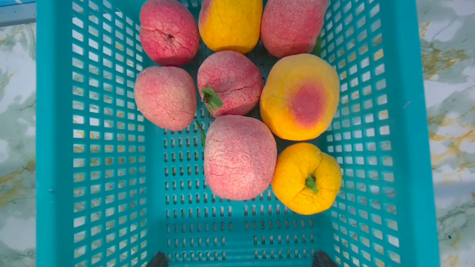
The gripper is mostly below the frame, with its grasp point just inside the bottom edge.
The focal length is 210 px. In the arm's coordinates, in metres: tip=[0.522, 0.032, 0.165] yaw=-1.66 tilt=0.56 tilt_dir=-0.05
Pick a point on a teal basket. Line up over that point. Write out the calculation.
Teal basket: at (128, 204)
Going straight down, the gripper lands at: (237, 205)
Error right in the picture ~ -0.107 m
Error up in the picture ~ 0.005 m
Picture right, in the arm's axes = (cos(yaw), sin(yaw)) = (cos(-1.66), sin(-1.66)) = (-0.089, -0.996)
Picture up, in the arm's axes = (-sin(yaw), cos(yaw)) = (0.996, -0.089)
Move = error right * picture right + error up * picture up = -0.107 * (-0.089, -0.996) + 0.005 * (0.996, -0.089) = (0.015, 0.106) m
Target = tip + move = (0.522, 0.032) + (0.015, 0.106) = (0.537, 0.138) m
Distance to move = sqrt(0.015**2 + 0.106**2) = 0.107 m
Already lined up (within 0.02 m)? 0.107 >= 0.02, so no
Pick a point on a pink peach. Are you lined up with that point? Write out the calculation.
Pink peach: at (168, 26)
Going straight down, the gripper lands at: (237, 205)
Error right in the picture ~ -0.067 m
Error up in the picture ~ 0.163 m
Picture right, in the arm's axes = (cos(yaw), sin(yaw)) = (cos(-1.66), sin(-1.66)) = (-0.089, -0.996)
Picture up, in the arm's axes = (-sin(yaw), cos(yaw)) = (0.996, -0.089)
Move = error right * picture right + error up * picture up = -0.067 * (-0.089, -0.996) + 0.163 * (0.996, -0.089) = (0.168, 0.052) m
Target = tip + move = (0.522, 0.032) + (0.168, 0.052) = (0.690, 0.084) m
Distance to move = sqrt(0.168**2 + 0.052**2) = 0.176 m
Lined up (within 0.02 m)? 0.176 >= 0.02, so no
